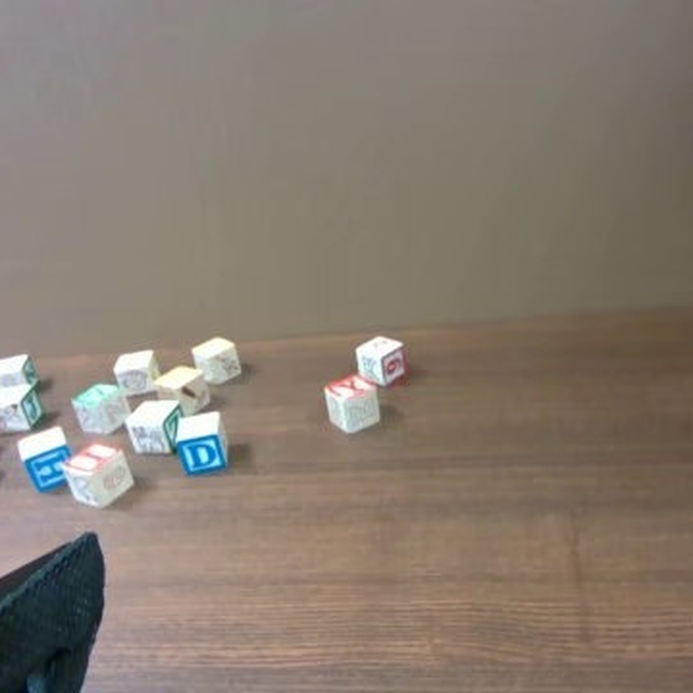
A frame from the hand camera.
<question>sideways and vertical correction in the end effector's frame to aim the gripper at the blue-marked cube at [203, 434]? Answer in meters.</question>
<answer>left: 0.143, then down: 0.167</answer>
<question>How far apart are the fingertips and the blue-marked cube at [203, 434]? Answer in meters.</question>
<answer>0.371</answer>
